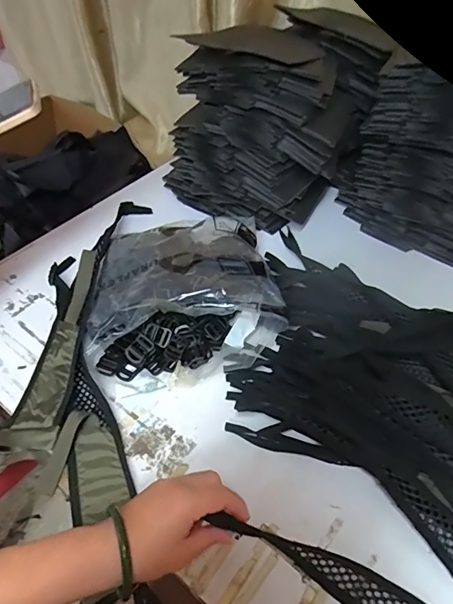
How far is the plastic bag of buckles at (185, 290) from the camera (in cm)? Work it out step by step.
Edges: (86, 324), (287, 324)
Real span: about 28.7 cm
Span in pixels = 287 - 86 = 201 px
Focal length: about 430 px
Distance from the camera = focal length * real span / span in pixels = 430 * 28.7 / 201 = 61.4 cm
